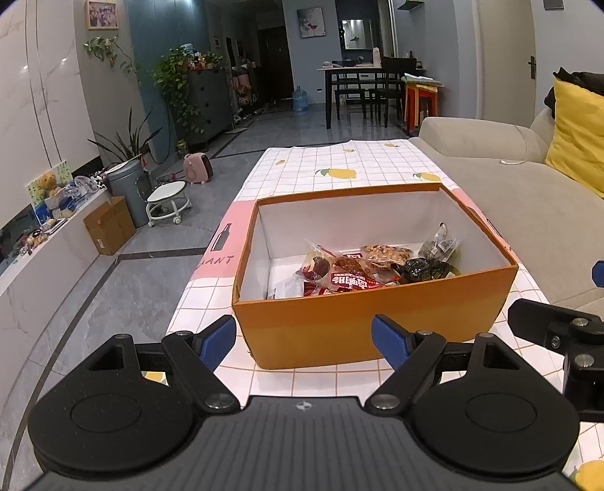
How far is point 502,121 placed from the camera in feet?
6.599

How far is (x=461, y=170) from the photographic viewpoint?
2.435 feet

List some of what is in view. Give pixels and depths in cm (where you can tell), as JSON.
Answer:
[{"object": "checked tablecloth", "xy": [340, 170], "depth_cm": 78.6}, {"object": "dining table", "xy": [328, 94], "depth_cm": 297.5}, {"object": "small white stool", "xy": [168, 190], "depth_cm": 151.0}, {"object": "open orange box", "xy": [339, 329], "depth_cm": 26.3}, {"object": "yellow cushion", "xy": [578, 140]}, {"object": "beige sofa", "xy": [510, 196], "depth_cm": 58.0}]

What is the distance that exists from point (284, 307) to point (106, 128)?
2278 mm

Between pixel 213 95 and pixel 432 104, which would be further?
pixel 213 95

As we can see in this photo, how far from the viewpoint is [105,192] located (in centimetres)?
143.0

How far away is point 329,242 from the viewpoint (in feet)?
1.502

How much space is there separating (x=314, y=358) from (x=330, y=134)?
9.645ft

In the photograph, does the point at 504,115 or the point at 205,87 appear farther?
the point at 205,87

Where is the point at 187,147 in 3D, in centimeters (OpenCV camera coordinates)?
(-129.1, -115.9, 279.6)

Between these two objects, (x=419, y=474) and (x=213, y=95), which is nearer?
(x=419, y=474)

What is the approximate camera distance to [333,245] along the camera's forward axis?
1.516 ft

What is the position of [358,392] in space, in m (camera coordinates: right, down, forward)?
(0.059, 0.151, 0.273)

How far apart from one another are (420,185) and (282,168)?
53.9cm

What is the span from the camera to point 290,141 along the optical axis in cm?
277.8

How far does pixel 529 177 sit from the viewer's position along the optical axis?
0.663m

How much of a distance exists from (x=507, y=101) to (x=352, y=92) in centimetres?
210.3

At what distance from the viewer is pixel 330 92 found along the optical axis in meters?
2.972
